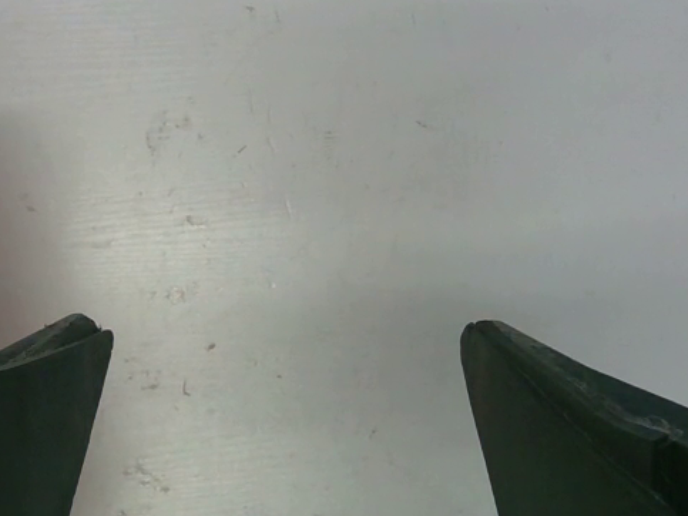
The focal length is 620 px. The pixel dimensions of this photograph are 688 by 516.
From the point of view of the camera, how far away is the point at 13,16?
0.341 meters

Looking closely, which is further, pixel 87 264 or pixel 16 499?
pixel 87 264

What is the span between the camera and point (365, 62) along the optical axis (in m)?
0.360

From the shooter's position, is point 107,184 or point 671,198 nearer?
point 107,184

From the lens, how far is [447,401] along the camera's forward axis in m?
0.364

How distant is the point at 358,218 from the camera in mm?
360

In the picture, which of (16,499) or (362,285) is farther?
(362,285)

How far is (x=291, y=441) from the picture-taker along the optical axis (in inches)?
14.01

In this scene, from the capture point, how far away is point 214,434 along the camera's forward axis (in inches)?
13.85

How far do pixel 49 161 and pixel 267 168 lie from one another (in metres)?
0.126

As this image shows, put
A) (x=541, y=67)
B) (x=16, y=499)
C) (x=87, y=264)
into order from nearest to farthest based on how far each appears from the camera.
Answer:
1. (x=16, y=499)
2. (x=87, y=264)
3. (x=541, y=67)

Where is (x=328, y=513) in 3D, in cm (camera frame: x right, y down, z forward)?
(-1.0, 14.8, 35.8)

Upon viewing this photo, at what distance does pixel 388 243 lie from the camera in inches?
14.23

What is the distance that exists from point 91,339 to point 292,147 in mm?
237

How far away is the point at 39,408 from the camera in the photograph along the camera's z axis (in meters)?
0.108

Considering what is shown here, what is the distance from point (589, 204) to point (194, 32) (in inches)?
9.87

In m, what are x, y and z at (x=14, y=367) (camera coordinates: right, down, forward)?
(-0.056, 0.018, 0.100)

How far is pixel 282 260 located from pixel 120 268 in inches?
3.69

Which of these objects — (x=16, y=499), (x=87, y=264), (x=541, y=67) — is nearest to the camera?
(x=16, y=499)

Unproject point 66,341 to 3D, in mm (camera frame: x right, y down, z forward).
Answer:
(-56, 17, 121)

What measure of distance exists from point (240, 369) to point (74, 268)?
0.367ft

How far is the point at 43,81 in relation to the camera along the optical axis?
34.3 cm

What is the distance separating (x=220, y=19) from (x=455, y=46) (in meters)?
0.138
